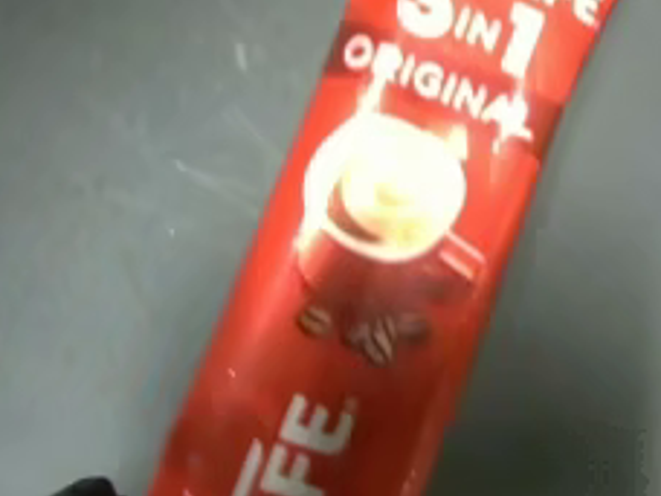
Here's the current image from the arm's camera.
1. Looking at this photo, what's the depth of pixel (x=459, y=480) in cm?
12.7 cm
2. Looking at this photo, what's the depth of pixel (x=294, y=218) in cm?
11.9 cm
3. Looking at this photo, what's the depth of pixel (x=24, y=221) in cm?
12.6 cm
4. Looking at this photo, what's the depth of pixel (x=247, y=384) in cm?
11.7 cm
